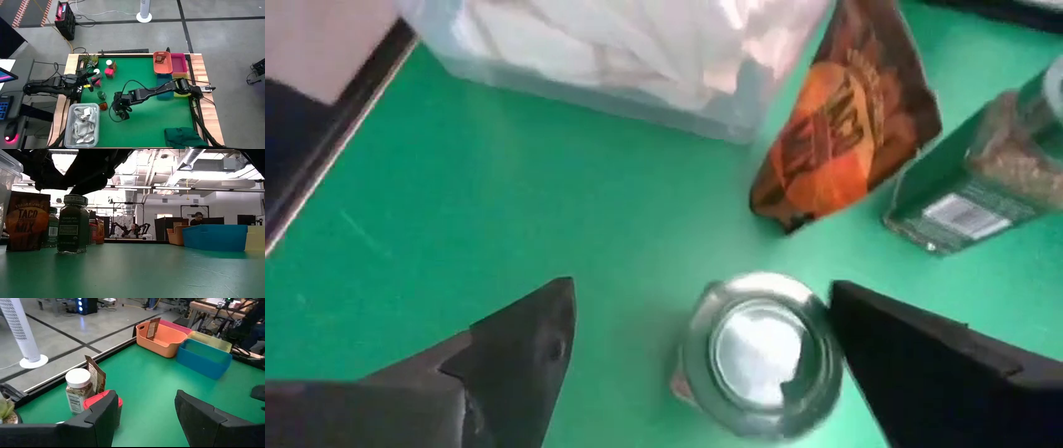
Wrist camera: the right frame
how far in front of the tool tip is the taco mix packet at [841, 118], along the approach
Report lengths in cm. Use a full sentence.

The remaining forward travel before the fingers are even with the taco mix packet at [841, 118] is 7.4 centimetres.

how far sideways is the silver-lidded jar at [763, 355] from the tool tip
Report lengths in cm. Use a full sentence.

Laterally, the silver-lidded jar at [763, 355] lies away from the gripper tips by 1.3 centimetres to the right.

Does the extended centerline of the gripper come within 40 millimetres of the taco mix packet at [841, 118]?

no

